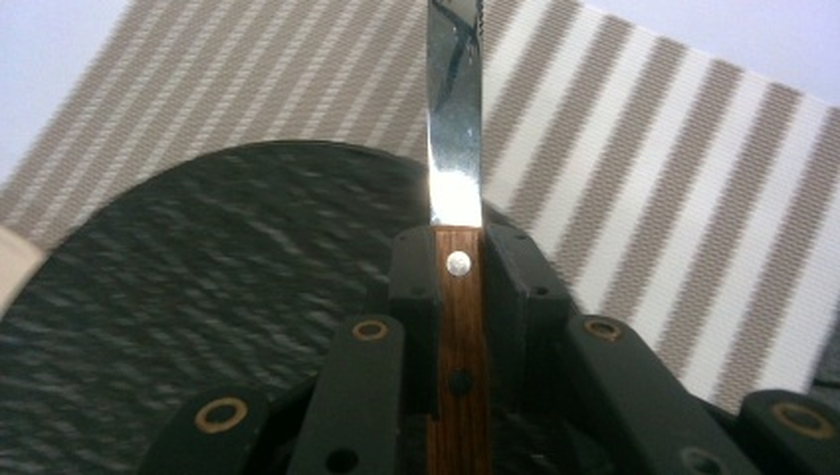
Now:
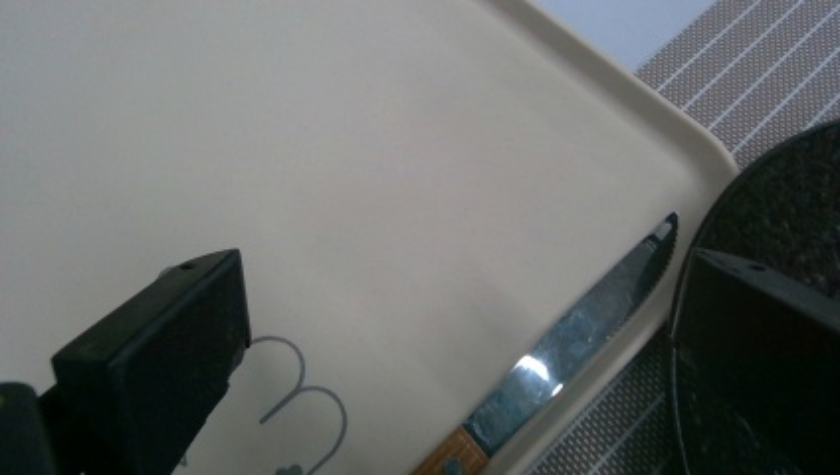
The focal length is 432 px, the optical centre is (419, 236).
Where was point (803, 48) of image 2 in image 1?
[178, 86]
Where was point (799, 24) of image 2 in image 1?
[176, 58]
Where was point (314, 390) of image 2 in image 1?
out of view
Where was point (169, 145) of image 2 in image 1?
out of view
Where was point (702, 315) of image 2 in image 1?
on the gripper
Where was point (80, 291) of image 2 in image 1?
out of view
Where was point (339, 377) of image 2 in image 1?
out of view
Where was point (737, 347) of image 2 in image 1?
on the gripper
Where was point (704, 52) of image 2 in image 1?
[87, 120]
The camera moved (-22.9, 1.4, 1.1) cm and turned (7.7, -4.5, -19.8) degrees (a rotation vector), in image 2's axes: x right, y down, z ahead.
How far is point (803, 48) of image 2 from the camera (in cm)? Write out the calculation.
Match in image 1: (178, 86)
Lens distortion: small
Corrected for the turn = (178, 86) rotated by (-7.7, 4.5, 19.8) degrees = (279, 91)
Disparity in x = 279 - 803 = -524 px
Pixels from centre = 279 - 419 = -140 px
Depth = (focal length · move right - pixels from centre · move ahead) / disparity = (432 · (-22.9) - (-140) · 1.1) / (-524) = (-9892.8 - (-154)) / (-524) = -9738.8 / (-524) = 18.6 cm
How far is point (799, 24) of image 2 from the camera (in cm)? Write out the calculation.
Match in image 1: (176, 58)
Lens distortion: small
Corrected for the turn = (176, 58) rotated by (-7.7, 4.5, 19.8) degrees = (287, 67)
Disparity in x = 287 - 799 = -512 px
Pixels from centre = 287 - 419 = -132 px
Depth = (focal length · move right - pixels from centre · move ahead) / disparity = (432 · (-22.9) - (-132) · 1.1) / (-512) = (-9892.8 - (-145.2)) / (-512) = -9747.6 / (-512) = 19.0 cm
